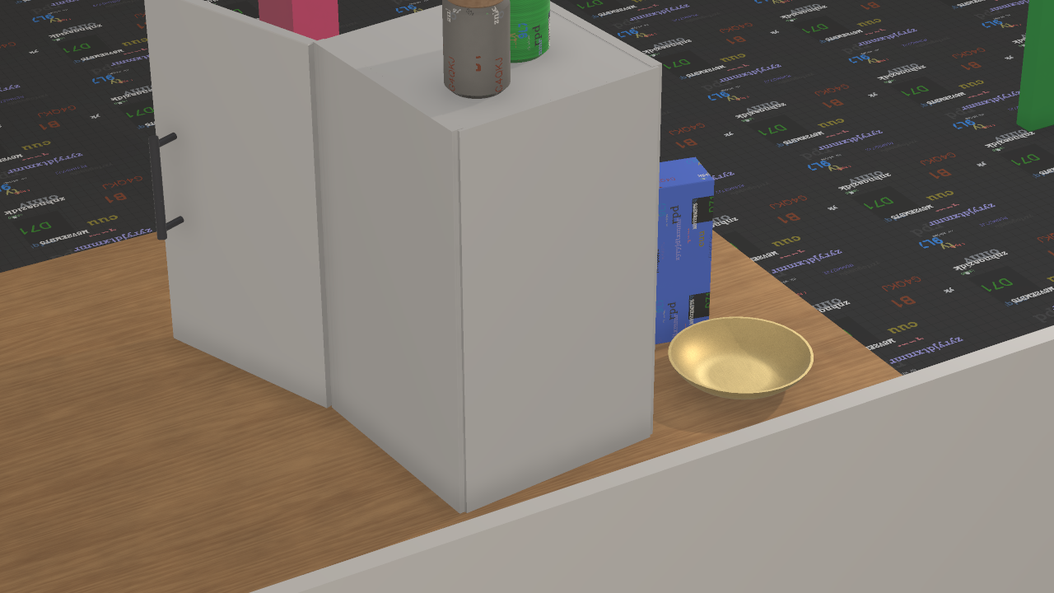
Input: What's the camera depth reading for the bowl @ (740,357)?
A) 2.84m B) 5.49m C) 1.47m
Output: A
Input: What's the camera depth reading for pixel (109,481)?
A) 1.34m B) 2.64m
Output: B
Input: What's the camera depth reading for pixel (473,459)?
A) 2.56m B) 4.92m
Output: A
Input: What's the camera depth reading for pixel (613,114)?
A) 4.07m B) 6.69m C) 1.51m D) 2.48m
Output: D
